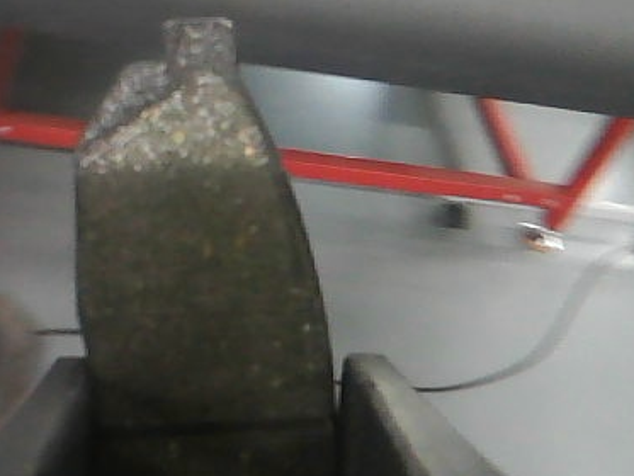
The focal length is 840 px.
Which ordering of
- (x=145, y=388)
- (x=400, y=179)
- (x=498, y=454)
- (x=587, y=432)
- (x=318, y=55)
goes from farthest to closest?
1. (x=400, y=179)
2. (x=587, y=432)
3. (x=498, y=454)
4. (x=318, y=55)
5. (x=145, y=388)

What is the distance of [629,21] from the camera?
2.902ft

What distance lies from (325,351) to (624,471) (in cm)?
155.9

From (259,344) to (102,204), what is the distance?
29 millimetres

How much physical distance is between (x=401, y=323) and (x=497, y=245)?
367 millimetres

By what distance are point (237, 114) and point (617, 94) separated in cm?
82.6

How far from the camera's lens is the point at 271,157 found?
11.7 cm

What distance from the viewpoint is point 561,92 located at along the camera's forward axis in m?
0.864

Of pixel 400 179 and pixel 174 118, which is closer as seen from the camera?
pixel 174 118

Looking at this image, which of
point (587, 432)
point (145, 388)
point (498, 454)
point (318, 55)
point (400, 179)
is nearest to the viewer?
point (145, 388)

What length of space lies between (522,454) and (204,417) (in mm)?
1469

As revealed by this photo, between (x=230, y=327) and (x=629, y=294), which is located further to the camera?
(x=629, y=294)

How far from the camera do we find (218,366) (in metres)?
0.116

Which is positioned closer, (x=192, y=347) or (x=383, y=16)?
(x=192, y=347)

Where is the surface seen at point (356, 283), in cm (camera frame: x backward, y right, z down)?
(-169.1, 7.6, 8.9)

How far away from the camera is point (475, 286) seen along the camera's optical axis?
177.8cm

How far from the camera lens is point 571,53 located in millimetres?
847

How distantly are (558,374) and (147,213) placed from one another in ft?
5.369

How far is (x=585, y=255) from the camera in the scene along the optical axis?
1.946m

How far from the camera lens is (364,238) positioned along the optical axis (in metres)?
1.797

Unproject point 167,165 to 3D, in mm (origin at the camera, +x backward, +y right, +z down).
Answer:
(-114, -21, -10)

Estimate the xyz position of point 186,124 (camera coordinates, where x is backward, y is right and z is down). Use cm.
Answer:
(-11.6, -1.8, -1.6)

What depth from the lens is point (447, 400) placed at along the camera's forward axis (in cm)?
153.6
